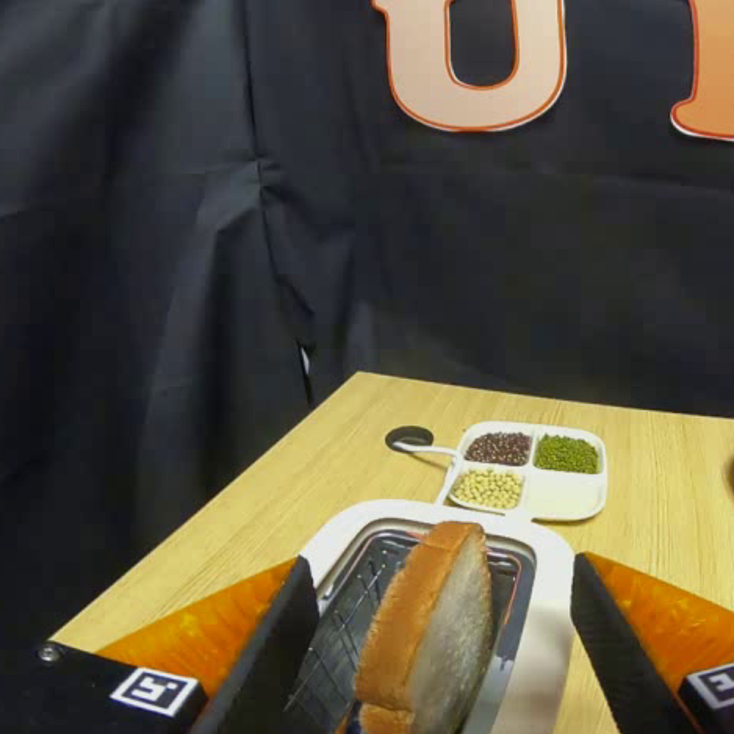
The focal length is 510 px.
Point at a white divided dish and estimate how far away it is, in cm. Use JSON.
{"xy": [559, 495], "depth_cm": 46.3}
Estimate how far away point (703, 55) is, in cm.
49.8
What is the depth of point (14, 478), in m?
0.528
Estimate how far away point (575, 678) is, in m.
0.280
